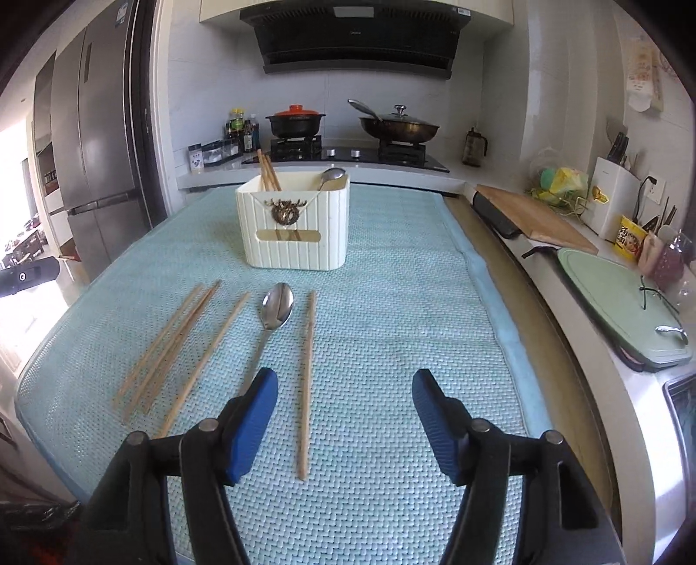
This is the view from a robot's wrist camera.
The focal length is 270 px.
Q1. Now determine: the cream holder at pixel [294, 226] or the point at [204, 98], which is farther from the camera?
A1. The point at [204, 98].

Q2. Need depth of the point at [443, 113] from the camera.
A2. 100.1 cm.

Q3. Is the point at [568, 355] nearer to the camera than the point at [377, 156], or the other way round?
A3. The point at [568, 355].

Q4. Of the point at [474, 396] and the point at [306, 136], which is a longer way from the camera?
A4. The point at [306, 136].

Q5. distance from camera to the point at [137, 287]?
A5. 36.2 cm.

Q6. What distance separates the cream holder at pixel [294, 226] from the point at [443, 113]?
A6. 117.4 cm.

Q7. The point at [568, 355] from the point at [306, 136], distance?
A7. 108.8 cm.

